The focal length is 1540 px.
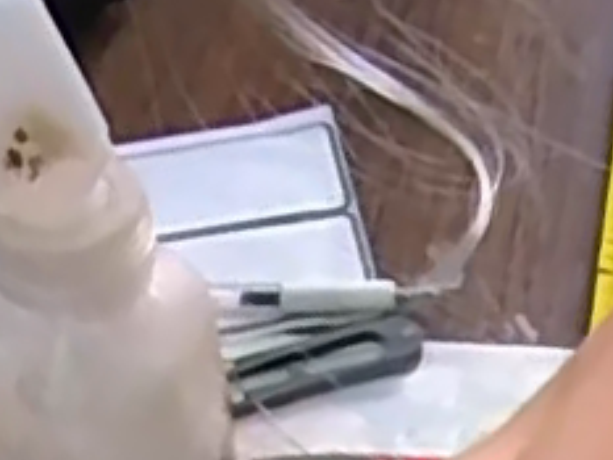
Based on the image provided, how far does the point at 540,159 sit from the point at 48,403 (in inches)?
9.18

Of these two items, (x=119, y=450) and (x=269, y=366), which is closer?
(x=119, y=450)

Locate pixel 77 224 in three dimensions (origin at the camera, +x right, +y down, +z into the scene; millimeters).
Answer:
(-53, -1, 362)

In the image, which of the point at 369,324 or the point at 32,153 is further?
the point at 369,324

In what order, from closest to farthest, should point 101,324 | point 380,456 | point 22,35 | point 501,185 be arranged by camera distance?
point 22,35, point 101,324, point 380,456, point 501,185

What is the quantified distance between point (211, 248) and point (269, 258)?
0.066 ft

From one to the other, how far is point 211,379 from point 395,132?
7.30 inches

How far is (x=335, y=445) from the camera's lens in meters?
0.47

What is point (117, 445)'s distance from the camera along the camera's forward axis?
1.295 feet

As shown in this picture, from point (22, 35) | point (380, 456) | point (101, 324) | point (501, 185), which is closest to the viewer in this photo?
point (22, 35)

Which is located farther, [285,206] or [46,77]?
[285,206]

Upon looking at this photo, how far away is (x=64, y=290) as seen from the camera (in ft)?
1.21

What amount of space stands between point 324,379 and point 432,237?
75 millimetres

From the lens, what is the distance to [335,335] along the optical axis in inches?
19.49

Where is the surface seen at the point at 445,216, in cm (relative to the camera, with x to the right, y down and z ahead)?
(4.8, -0.5, 53.1)

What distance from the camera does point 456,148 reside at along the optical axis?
22.36 inches

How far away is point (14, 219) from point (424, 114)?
253mm

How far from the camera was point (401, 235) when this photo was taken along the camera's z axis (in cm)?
53.8

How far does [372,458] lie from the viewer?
1.497 feet

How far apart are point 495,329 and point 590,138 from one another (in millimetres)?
99

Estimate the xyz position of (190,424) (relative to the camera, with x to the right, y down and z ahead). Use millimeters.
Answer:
(-31, 52, 416)

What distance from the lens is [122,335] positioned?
38.4 cm

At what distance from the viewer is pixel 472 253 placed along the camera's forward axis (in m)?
0.53
